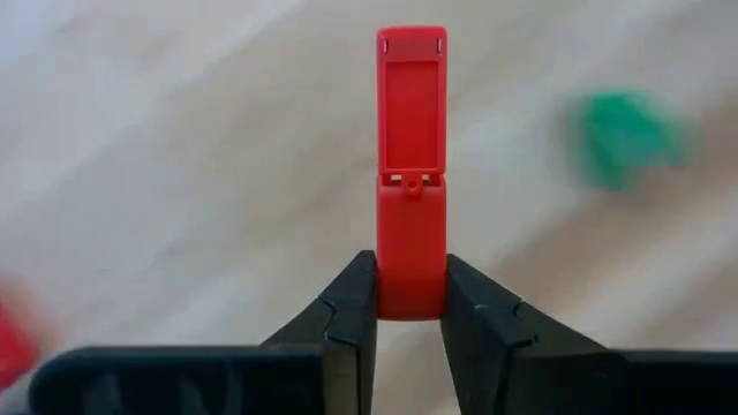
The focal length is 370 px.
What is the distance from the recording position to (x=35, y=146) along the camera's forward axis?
0.480 ft

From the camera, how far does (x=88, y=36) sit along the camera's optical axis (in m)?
0.143

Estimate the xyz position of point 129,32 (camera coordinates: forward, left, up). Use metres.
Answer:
(0.144, 0.095, 0.070)

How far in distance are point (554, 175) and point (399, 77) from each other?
0.347ft

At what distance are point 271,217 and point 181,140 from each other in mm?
47

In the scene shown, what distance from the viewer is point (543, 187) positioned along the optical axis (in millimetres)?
162

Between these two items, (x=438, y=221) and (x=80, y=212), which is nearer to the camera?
(x=438, y=221)

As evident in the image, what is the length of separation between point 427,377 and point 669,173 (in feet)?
0.465

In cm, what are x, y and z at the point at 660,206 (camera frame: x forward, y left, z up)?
(16.6, -13.0, 0.2)

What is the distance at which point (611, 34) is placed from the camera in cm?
15.7

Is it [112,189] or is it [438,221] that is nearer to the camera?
[438,221]

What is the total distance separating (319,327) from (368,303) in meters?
0.017

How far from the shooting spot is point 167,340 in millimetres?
158

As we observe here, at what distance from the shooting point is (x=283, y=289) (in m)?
0.159

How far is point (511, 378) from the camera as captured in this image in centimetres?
6.1

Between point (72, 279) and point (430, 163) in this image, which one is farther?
point (72, 279)

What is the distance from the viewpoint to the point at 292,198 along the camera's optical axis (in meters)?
0.155
